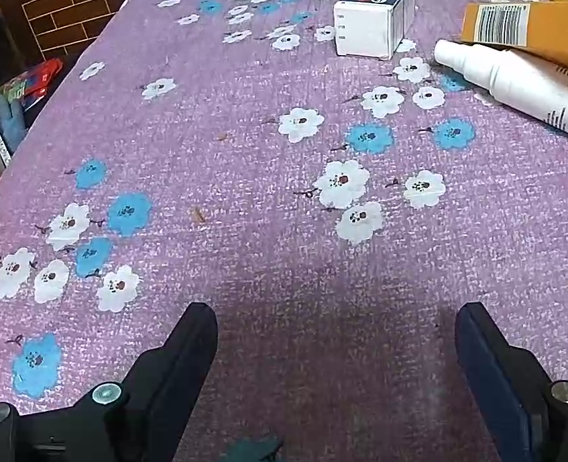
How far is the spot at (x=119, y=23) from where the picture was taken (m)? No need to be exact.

The spot at (x=119, y=23) sits about 0.36m away.

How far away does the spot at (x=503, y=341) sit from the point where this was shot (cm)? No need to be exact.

Looks like 9cm.

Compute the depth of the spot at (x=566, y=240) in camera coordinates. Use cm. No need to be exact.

Its depth is about 13cm.

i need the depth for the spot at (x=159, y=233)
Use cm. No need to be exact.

Estimated at 17cm.

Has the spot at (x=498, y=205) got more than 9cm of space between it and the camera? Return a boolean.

True

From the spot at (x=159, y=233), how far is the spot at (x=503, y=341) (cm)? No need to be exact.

They're about 14cm apart.

